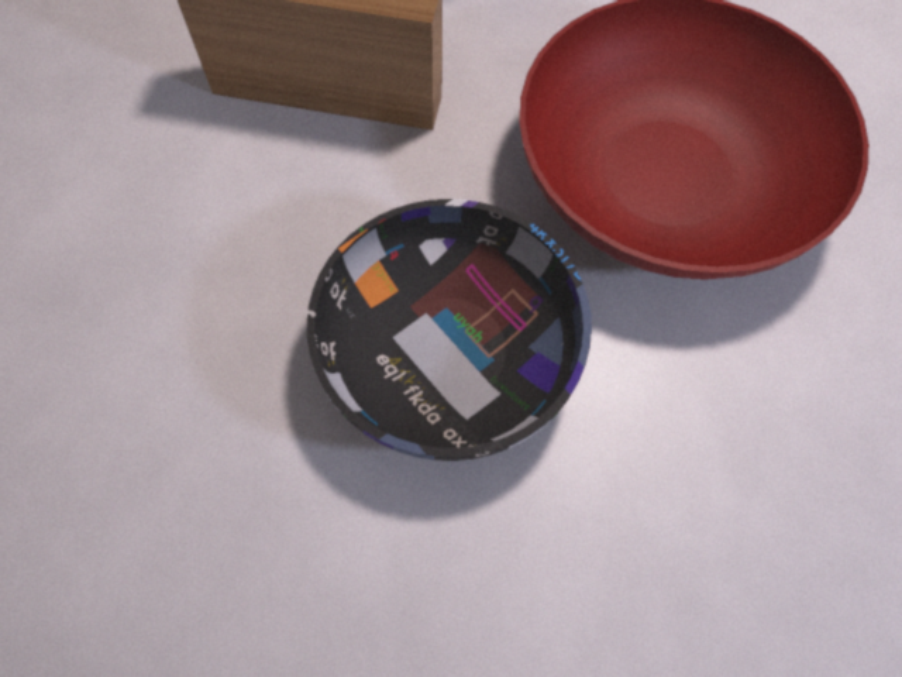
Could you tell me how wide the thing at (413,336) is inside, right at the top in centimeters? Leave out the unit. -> 12.6
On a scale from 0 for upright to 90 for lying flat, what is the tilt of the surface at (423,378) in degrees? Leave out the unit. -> 90
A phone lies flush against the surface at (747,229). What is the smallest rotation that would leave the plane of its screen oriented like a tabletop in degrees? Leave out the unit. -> 27
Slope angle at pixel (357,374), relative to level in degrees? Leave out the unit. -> 33
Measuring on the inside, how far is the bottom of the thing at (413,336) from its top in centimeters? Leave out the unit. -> 3.7
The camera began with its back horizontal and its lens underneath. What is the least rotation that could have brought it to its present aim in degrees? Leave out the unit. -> 24
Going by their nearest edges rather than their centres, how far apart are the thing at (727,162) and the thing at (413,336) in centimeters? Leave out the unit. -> 1.2
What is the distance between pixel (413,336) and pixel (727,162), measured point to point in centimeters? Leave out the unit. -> 21.0
